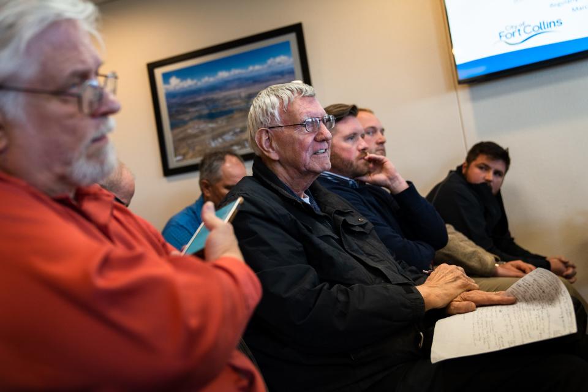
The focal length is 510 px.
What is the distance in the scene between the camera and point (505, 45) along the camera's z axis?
10.3 feet

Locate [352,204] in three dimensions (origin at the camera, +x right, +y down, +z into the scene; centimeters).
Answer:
(25, 4, 221)

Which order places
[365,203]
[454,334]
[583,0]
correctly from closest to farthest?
[454,334], [365,203], [583,0]

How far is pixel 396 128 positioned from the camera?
3.42 meters

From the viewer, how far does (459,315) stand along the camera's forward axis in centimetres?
152

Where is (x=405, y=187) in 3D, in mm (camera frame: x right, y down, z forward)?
(531, -42, 2418)

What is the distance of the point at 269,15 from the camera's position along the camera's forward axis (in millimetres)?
3623

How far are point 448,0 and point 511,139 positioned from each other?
959 mm

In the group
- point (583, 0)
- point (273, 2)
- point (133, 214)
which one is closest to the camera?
point (133, 214)

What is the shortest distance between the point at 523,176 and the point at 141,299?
9.94ft

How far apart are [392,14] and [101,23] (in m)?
2.74

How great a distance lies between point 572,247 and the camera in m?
3.20

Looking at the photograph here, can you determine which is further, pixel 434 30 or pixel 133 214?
pixel 434 30

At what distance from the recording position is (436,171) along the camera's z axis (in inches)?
132

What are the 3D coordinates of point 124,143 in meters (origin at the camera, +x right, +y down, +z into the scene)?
(-1.31, -0.41, 3.93)

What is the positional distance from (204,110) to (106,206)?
285 centimetres

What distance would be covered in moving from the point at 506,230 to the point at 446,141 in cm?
68

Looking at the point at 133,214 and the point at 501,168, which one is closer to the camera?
the point at 133,214

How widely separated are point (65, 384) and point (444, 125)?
119 inches

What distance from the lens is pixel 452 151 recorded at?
333 cm

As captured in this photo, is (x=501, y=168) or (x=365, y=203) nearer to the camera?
(x=365, y=203)

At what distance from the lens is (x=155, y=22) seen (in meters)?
3.87

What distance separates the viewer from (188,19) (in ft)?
12.5
